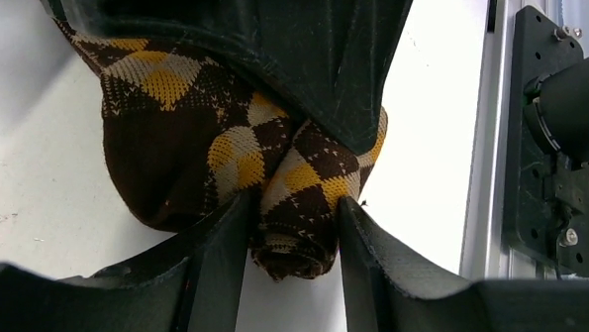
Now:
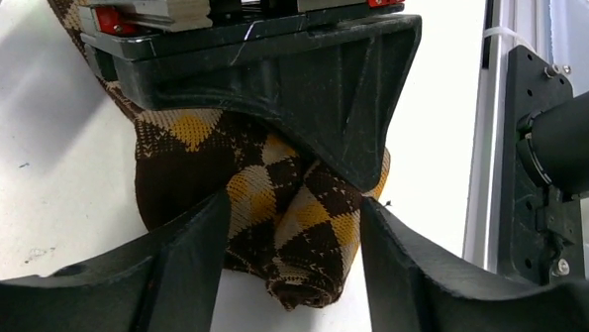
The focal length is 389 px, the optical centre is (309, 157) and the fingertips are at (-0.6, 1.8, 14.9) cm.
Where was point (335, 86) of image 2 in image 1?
[324, 31]
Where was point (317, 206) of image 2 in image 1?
[307, 169]
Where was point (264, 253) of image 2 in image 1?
[250, 219]
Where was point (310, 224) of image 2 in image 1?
[298, 188]
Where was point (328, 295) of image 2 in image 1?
[318, 264]
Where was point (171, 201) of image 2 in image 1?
[147, 165]
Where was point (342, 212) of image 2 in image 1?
[333, 175]
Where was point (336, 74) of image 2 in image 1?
[325, 17]
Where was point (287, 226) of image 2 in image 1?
[274, 190]
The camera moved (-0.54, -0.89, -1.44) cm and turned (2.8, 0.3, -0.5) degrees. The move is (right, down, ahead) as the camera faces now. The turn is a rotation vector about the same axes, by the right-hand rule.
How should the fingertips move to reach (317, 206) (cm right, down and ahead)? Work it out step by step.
Match in image 1: (307, 169)
Lens distortion: small
With the camera's turn undone = (307, 169) rotated by (-2.8, -0.3, 0.5) degrees = (305, 188)
Parallax in y = 188 − 206 = -18 px
Pixels from centre = 188 − 157 = 31 px
Depth = (focal length × move down − pixels from centre × move ahead) ÷ parallax = (389 × (-0.89) − 31 × (-1.44)) ÷ (-18) = (-346.21 − (-44.64)) ÷ (-18) = -301.57 ÷ (-18) = 16.8 cm
Right of the camera = (x − centre x) × depth ÷ focal length = (317 − 309) × 16.8 ÷ 389 = 0.3 cm
Down from the camera = (y − centre y) × depth ÷ focal length = (206 − 157) × 16.8 ÷ 389 = 2.1 cm
From the fingertips = (right, down, depth) − fingertips = (0.3, 2.1, 16.8) − (-0.6, 1.8, 14.9) = (0.9, 0.3, 1.9) cm
Between the fingers? maybe
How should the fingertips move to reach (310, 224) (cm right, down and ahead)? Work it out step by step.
Match in image 1: (298, 188)
Lens distortion: small
With the camera's turn undone = (298, 188) rotated by (-2.8, -0.3, 0.5) degrees = (296, 207)
Parallax in y = 207 − 224 = -17 px
Pixels from centre = 207 − 157 = 50 px
Depth = (focal length × move down − pixels from centre × move ahead) ÷ parallax = (389 × (-0.89) − 50 × (-1.44)) ÷ (-17) = (-346.21 − (-72)) ÷ (-17) = -274.21 ÷ (-17) = 16.1 cm
Right of the camera = (x − centre x) × depth ÷ focal length = (310 − 309) × 16.1 ÷ 389 = 0.0 cm
Down from the camera = (y − centre y) × depth ÷ focal length = (224 − 157) × 16.1 ÷ 389 = 2.8 cm
From the fingertips = (right, down, depth) − fingertips = (0.0, 2.8, 16.1) − (-0.6, 1.8, 14.9) = (0.6, 1.0, 1.2) cm
Between the fingers? maybe
